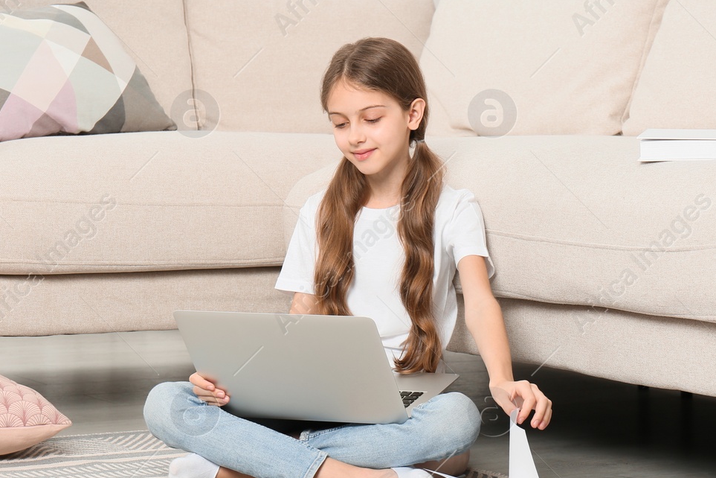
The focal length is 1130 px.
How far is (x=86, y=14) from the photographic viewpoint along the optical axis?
8.28 ft

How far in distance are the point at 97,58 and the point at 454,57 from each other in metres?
0.80

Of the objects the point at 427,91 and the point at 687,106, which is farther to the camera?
the point at 427,91

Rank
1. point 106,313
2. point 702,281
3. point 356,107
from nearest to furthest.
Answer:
1. point 702,281
2. point 356,107
3. point 106,313

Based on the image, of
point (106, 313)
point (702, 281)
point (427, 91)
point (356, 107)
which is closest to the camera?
point (702, 281)

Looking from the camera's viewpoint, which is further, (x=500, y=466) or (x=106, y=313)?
(x=106, y=313)

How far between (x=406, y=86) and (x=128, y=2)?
3.89 ft

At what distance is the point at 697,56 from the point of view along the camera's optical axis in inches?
83.1

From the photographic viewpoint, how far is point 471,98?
8.25ft

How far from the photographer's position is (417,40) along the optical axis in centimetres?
289

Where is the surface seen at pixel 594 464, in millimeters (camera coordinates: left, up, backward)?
(-369, -352, -1756)

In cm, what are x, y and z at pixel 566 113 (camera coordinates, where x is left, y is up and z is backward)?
(-43, 26, -234)

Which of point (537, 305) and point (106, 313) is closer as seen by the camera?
point (537, 305)

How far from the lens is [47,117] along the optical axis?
228cm

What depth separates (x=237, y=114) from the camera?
2746 mm

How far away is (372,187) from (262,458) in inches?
19.2

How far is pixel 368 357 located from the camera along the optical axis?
4.71 feet

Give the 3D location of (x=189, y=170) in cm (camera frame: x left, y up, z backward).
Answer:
(31, 12, -207)

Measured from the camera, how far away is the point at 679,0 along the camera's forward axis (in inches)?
86.8

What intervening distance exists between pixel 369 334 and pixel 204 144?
85 cm

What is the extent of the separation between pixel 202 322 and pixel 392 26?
1.52 m

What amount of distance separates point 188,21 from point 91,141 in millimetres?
786

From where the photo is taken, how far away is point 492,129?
248cm
